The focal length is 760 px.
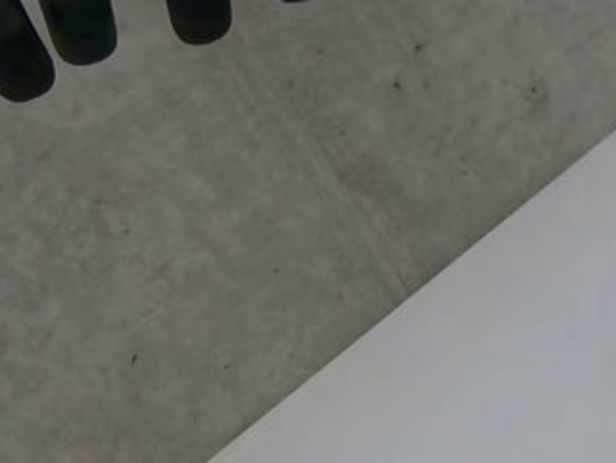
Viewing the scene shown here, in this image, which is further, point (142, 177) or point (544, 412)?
point (142, 177)

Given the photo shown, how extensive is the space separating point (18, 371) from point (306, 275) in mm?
232

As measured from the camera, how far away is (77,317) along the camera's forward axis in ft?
1.85

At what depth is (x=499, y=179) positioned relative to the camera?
0.68m

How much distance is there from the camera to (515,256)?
0.57 metres

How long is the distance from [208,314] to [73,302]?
10.2 cm

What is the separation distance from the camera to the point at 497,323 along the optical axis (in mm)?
475

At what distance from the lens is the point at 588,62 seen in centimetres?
71.1

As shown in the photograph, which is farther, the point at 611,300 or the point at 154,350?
the point at 154,350

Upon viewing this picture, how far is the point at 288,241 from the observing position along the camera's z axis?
616mm

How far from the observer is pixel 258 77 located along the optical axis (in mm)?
614

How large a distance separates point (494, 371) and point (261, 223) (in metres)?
0.25

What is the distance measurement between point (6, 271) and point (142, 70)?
0.18 m

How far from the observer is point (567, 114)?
0.70 meters

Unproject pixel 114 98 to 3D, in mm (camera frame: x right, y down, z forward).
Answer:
(-146, -99, 579)

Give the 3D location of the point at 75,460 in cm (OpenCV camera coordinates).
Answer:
(-17.5, 17.2, 55.8)

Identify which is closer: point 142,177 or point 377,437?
point 377,437

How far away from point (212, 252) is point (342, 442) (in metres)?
0.20

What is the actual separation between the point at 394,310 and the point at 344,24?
0.794ft

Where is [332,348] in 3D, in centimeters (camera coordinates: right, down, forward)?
(2.1, 9.8, 62.2)

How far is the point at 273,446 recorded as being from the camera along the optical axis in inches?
20.72
